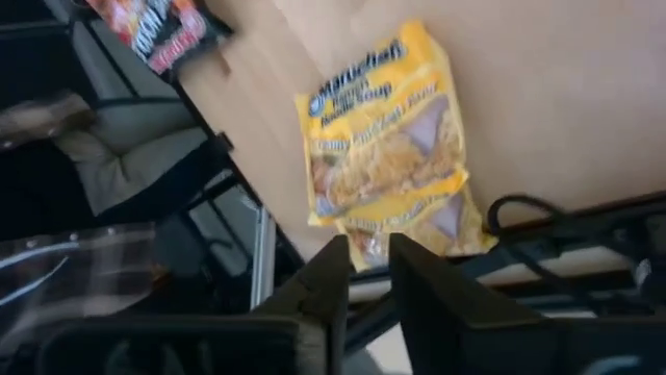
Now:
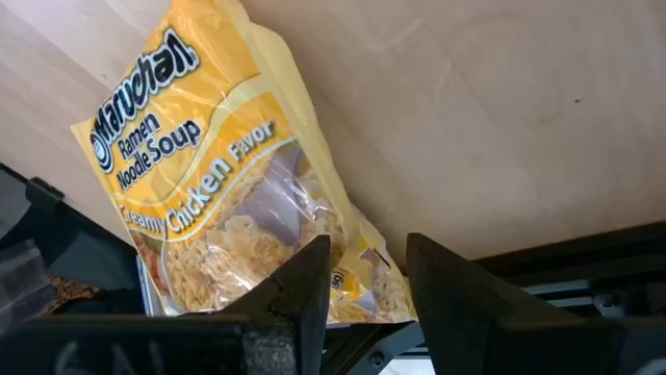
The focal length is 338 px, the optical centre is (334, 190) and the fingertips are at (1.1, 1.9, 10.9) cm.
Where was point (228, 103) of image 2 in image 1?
[415, 73]
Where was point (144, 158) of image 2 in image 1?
[350, 104]
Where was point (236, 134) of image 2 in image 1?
[413, 91]
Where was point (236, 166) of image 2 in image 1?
[408, 108]
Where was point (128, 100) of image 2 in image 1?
[351, 74]
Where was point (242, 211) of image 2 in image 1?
[404, 132]
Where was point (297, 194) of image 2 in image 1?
[437, 125]
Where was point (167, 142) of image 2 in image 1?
[369, 94]
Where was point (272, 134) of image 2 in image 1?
[434, 91]
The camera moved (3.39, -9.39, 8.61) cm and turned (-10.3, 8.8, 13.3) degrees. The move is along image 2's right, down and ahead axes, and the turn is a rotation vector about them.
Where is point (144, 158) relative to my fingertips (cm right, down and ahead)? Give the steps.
Match in image 1: (350, 104)
Lens distortion: small
Without the rotation = (350, 104) rotated by (10.3, -8.8, -13.3) degrees = (268, 39)
Parallax in x = 268 - 144 = 124 px
Pixels from centre = 268 - 334 = -66 px
Depth = (focal length · move right - pixels from centre · move ahead) / parallax = (338 · 3.39 - (-66) · 8.61) / 124 = (1145.82 - (-568.26)) / 124 = 1714.08 / 124 = 13.8 cm
Right of the camera = (x - centre x) · depth / focal length = (144 - 334) · 13.8 / 338 = -7.8 cm
Down from the camera = (y - centre y) · depth / focal length = (158 - 190) · 13.8 / 338 = -1.3 cm
Offset = (right, down, depth) - fingertips = (-7.8, -1.3, 13.8) - (1.1, 1.9, 10.9) = (-8.9, -3.2, 2.9) cm
Between the fingers? no
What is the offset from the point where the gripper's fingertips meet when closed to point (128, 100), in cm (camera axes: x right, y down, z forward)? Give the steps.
Match in image 1: (351, 74)
Lens distortion: small
Without the rotation = (351, 74) rotated by (10.3, -8.8, -13.3) degrees = (261, 5)
Parallax in x = 261 - 128 = 133 px
Pixels from centre = 261 - 334 = -73 px
Depth = (focal length · move right - pixels from centre · move ahead) / parallax = (338 · 3.39 - (-73) · 8.61) / 133 = (1145.82 - (-628.53)) / 133 = 1774.35 / 133 = 13.3 cm
Right of the camera = (x - centre x) · depth / focal length = (128 - 334) · 13.3 / 338 = -8.1 cm
Down from the camera = (y - centre y) · depth / focal length = (100 - 190) · 13.3 / 338 = -3.5 cm
Offset = (right, down, depth) - fingertips = (-8.1, -3.5, 13.3) - (1.1, 1.9, 10.9) = (-9.2, -5.4, 2.4) cm
Between the fingers? no
